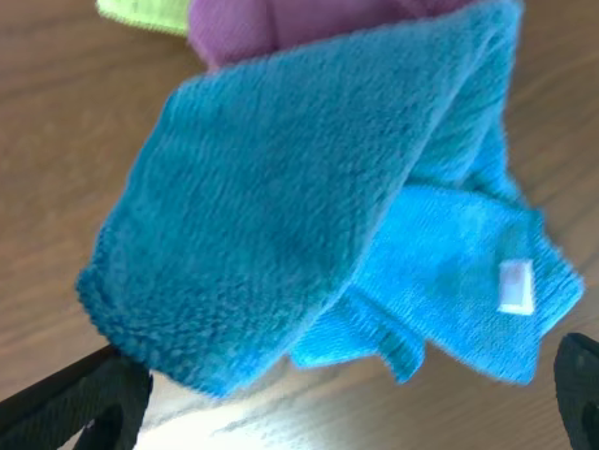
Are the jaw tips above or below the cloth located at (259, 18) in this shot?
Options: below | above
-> below
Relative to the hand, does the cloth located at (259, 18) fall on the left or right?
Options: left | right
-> left
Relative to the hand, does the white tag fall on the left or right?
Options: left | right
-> right
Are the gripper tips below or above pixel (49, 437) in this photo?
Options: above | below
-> above
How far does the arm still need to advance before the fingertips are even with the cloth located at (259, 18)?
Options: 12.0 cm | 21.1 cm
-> 12.0 cm
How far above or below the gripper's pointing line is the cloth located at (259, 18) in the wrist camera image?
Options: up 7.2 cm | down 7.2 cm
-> up 7.2 cm
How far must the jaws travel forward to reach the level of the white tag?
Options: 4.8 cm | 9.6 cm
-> 9.6 cm
